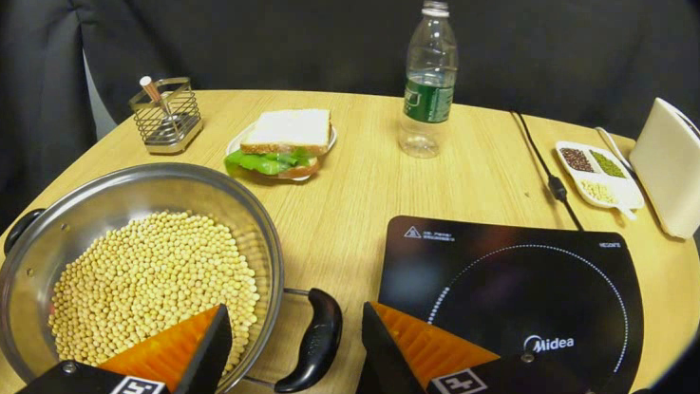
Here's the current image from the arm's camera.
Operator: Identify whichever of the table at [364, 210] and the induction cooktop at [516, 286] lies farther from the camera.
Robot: table
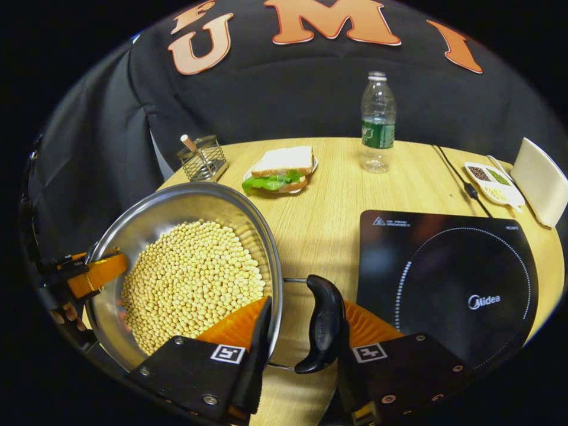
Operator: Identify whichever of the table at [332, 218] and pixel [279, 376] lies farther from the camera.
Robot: table at [332, 218]
